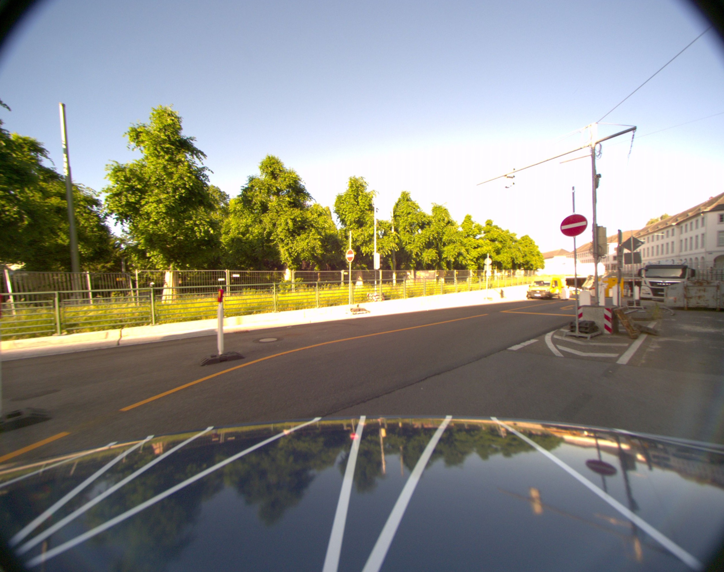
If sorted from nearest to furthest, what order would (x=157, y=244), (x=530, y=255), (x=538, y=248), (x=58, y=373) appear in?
(x=58, y=373) → (x=157, y=244) → (x=530, y=255) → (x=538, y=248)

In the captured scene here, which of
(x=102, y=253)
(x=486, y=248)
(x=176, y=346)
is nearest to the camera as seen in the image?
(x=176, y=346)

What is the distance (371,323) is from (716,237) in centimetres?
7047

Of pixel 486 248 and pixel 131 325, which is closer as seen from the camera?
pixel 131 325

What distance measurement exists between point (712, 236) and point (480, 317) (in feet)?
212

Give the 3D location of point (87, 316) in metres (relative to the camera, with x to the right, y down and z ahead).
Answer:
(-9.17, 0.90, 8.43)

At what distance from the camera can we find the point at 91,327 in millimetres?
7920

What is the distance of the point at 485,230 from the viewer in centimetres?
4130

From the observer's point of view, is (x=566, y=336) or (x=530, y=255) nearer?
(x=566, y=336)

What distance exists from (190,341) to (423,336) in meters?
7.48

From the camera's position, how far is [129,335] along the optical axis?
7.78 m

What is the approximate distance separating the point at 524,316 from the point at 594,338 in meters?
6.20

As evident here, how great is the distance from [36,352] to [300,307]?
25.6 feet

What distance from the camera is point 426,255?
26038 millimetres

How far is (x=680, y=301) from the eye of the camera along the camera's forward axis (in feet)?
43.9

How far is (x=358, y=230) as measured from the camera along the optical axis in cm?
2300

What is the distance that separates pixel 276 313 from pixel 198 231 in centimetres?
651

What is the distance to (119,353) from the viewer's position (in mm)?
6935

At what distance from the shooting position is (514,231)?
50.8 meters

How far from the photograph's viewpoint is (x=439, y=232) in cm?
2985

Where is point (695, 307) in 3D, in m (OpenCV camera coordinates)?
(16.96, 0.98, 12.98)

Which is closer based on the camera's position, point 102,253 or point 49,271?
point 49,271

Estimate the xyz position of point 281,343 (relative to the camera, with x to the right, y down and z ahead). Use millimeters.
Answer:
(-2487, 1636, 7688)
